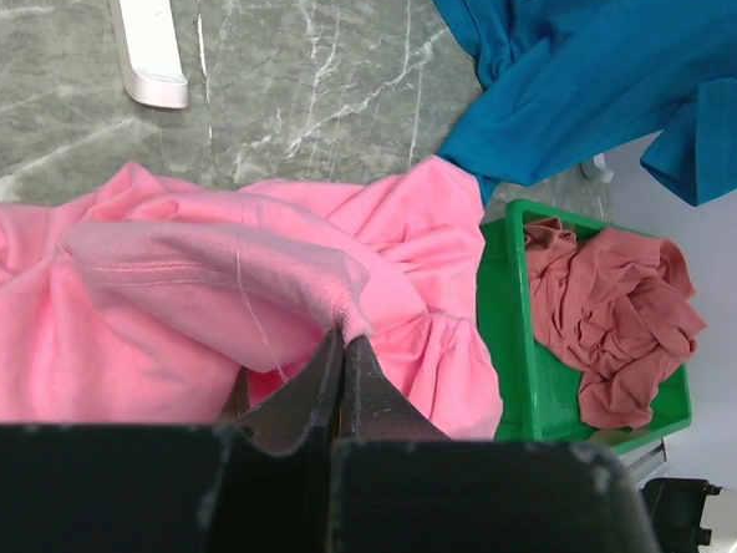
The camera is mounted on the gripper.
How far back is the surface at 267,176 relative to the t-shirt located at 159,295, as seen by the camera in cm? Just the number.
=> 13.4
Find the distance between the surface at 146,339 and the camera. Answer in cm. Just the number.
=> 22.8
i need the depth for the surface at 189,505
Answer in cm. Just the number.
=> 3.1
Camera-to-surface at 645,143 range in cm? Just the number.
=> 68.4
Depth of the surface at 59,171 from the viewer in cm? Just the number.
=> 25.9
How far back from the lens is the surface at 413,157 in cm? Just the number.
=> 44.1
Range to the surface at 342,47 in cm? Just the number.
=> 40.5
